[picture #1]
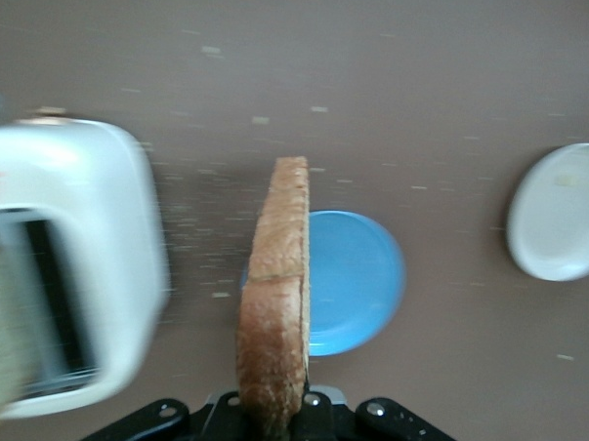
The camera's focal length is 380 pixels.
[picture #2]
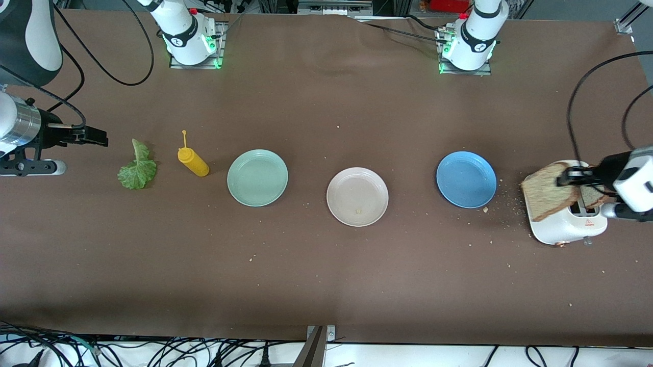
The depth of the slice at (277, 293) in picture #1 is 11.3 centimetres.
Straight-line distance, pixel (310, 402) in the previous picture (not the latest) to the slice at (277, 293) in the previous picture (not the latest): 3.6 centimetres.
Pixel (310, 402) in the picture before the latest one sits 11.5 centimetres from the camera.
